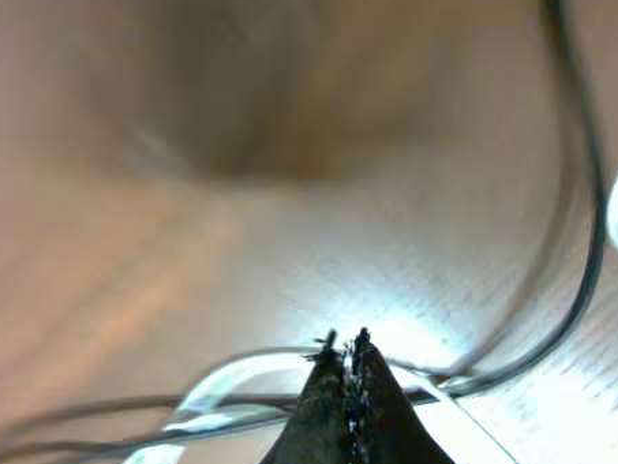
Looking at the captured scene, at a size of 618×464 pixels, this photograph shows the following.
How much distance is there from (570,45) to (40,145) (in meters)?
0.188

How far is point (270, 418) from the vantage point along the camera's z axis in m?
0.175

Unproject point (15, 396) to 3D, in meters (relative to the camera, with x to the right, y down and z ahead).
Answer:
(-0.115, 0.065, 0.181)

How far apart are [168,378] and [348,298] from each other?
0.077 metres

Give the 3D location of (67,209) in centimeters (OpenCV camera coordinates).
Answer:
(-8.7, -0.8, 16.6)

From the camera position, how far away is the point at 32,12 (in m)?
0.154

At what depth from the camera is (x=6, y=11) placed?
155 mm

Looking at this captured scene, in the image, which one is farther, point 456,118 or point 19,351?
point 19,351

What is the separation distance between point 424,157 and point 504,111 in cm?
3.1

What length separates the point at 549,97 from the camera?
0.147 meters

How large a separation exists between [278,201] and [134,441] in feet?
0.372

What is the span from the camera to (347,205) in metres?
0.158

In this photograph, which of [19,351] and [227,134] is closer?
[227,134]

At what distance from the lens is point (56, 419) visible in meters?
0.182

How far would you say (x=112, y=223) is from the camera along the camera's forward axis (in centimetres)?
16.6

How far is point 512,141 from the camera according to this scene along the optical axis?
150mm

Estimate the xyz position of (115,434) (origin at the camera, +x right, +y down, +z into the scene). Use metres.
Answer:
(-0.077, 0.081, 0.181)

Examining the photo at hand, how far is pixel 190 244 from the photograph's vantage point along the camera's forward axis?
165 mm

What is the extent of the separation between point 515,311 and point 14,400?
19.7 cm

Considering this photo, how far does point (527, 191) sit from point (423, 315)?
0.059 m
